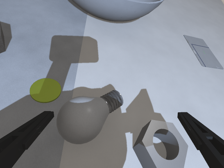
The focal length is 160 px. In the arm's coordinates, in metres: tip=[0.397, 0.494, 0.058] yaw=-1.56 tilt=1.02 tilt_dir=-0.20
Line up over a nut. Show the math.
Nut: at (169, 141)
Where the gripper would land if lowered straight down: (101, 135)
Error right in the image ≈ 0.062 m
Error up in the image ≈ -0.002 m
Image right, in the arm's axes = (cos(yaw), sin(yaw)) = (cos(-1.56), sin(-1.56)) = (0.011, -1.000)
Image up, in the arm's axes = (-sin(yaw), cos(yaw)) = (1.000, 0.011)
Move = error right * image right + error up * image up = 0.062 * (0.011, -1.000) + (-0.002) * (1.000, 0.011) = (-0.001, -0.062) m
Target = tip + move = (0.397, 0.494) + (-0.001, -0.062) = (0.396, 0.432) m
Length of the move = sqrt((-0.001)^2 + (-0.062)^2) = 0.062 m
Lined up already (within 0.02 m)? 0.062 >= 0.02, so no
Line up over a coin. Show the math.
Coin: at (45, 90)
Where the gripper would land if lowered straight down: (101, 135)
Error right in the image ≈ -0.056 m
Error up in the image ≈ 0.033 m
Image right, in the arm's axes = (cos(yaw), sin(yaw)) = (cos(-1.56), sin(-1.56)) = (0.011, -1.000)
Image up, in the arm's axes = (-sin(yaw), cos(yaw)) = (1.000, 0.011)
Move = error right * image right + error up * image up = -0.056 * (0.011, -1.000) + 0.033 * (1.000, 0.011) = (0.032, 0.056) m
Target = tip + move = (0.397, 0.494) + (0.032, 0.056) = (0.429, 0.550) m
Length of the move = sqrt(0.032^2 + 0.056^2) = 0.064 m
Lined up already (within 0.02 m)? 0.064 >= 0.02, so no
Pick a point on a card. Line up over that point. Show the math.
Card: at (203, 53)
Where the gripper would land if lowered straight down: (101, 135)
Error right in the image ≈ 0.181 m
Error up in the image ≈ 0.175 m
Image right, in the arm's axes = (cos(yaw), sin(yaw)) = (cos(-1.56), sin(-1.56)) = (0.011, -1.000)
Image up, in the arm's axes = (-sin(yaw), cos(yaw)) = (1.000, 0.011)
Move = error right * image right + error up * image up = 0.181 * (0.011, -1.000) + 0.175 * (1.000, 0.011) = (0.177, -0.179) m
Target = tip + move = (0.397, 0.494) + (0.177, -0.179) = (0.574, 0.315) m
Length of the move = sqrt(0.177^2 + (-0.179)^2) = 0.252 m
Lined up already (within 0.02 m)? 0.252 >= 0.02, so no
